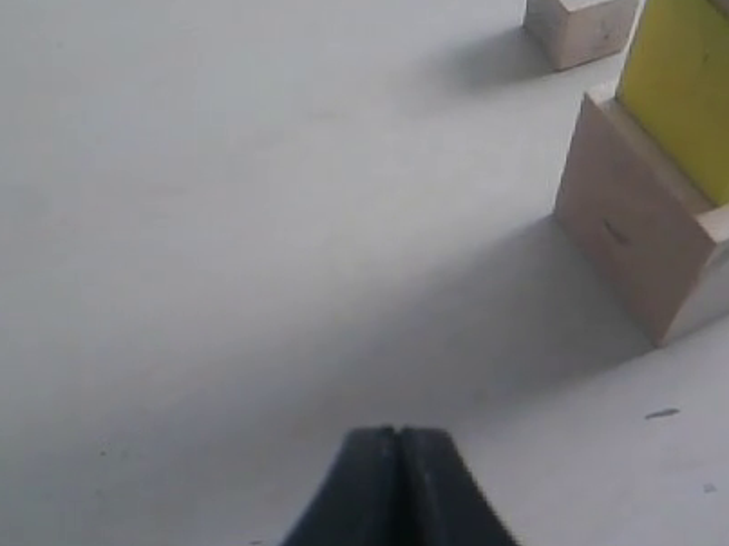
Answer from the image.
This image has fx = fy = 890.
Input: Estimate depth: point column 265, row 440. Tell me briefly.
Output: Point column 265, row 440 is at a depth of 35.2 cm.
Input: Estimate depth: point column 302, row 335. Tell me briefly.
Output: Point column 302, row 335 is at a depth of 37.6 cm.
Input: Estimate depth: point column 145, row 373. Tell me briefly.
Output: Point column 145, row 373 is at a depth of 36.9 cm.
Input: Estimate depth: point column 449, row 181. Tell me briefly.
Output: Point column 449, row 181 is at a depth of 41.7 cm.
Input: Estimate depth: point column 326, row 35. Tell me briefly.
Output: Point column 326, row 35 is at a depth of 46.9 cm.
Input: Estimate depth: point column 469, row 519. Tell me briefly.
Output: Point column 469, row 519 is at a depth of 9.1 cm.
